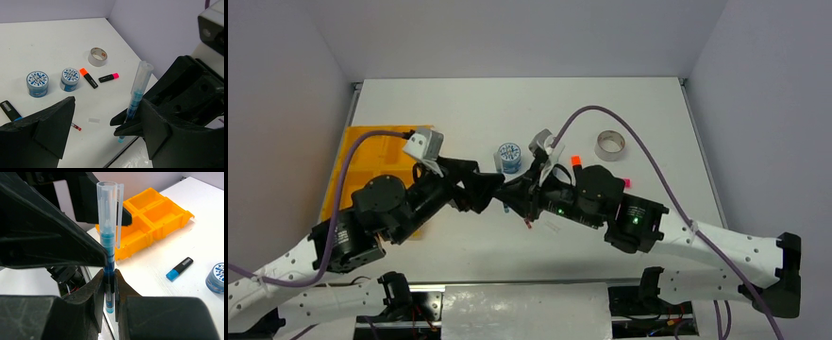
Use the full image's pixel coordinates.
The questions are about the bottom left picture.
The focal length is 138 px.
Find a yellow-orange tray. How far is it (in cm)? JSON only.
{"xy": [164, 214], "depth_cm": 61.0}
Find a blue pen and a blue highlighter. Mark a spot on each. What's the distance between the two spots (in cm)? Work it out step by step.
Blue pen: pixel (109, 241), depth ≈ 9.1 cm
Blue highlighter: pixel (179, 268), depth ≈ 44.9 cm
Gap in the image plane ≈ 22.3 cm
Depth gap = 44.9 - 9.1 = 35.8 cm
Total distance = √(gap in the image plane² + depth gap²) = √(22.3² + 35.8²) = 42.2 cm
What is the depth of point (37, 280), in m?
0.599
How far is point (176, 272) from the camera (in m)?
0.444
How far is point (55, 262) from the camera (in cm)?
10.1
